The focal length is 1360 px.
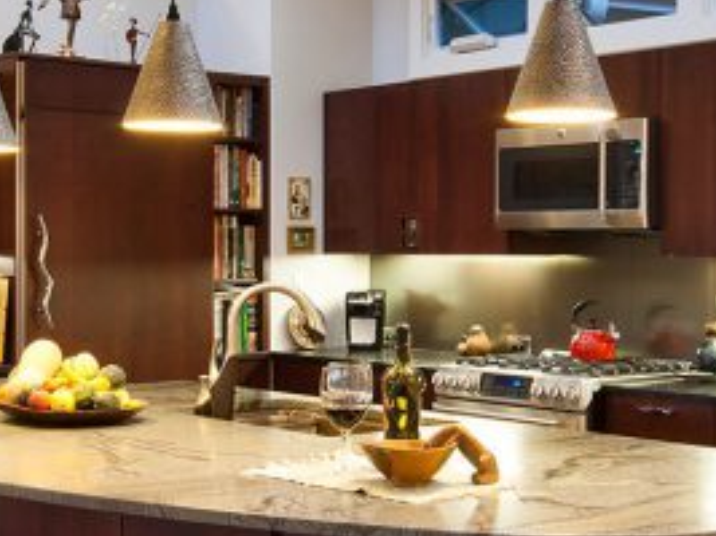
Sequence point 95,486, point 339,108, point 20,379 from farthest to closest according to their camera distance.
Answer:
1. point 339,108
2. point 20,379
3. point 95,486

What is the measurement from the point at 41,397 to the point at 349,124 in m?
3.27

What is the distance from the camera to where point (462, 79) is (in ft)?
19.5

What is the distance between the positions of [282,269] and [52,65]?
4.84 ft

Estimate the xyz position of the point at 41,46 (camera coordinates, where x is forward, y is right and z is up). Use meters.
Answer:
(6.31, -1.46, 1.02)

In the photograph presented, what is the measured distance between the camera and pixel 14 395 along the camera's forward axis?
3.49m

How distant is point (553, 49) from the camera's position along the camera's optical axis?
274 cm

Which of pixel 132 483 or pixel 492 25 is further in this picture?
pixel 492 25

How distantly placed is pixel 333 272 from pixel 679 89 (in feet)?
7.07

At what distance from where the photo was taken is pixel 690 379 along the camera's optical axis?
4.94 m

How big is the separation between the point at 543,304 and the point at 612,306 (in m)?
0.40

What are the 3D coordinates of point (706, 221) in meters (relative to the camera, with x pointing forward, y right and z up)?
(5.01, 1.29, 0.17)

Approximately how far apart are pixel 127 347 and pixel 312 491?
343cm

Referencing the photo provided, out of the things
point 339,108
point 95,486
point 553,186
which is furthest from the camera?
point 339,108

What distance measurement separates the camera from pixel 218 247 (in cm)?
624

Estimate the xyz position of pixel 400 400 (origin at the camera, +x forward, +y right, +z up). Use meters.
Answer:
(2.57, 0.08, -0.25)

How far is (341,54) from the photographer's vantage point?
21.7ft

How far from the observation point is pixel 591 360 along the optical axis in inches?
206

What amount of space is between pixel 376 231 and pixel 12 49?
1825 mm

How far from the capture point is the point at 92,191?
5695 mm

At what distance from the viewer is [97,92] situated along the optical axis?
18.7 ft

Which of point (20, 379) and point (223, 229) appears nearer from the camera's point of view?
point (20, 379)
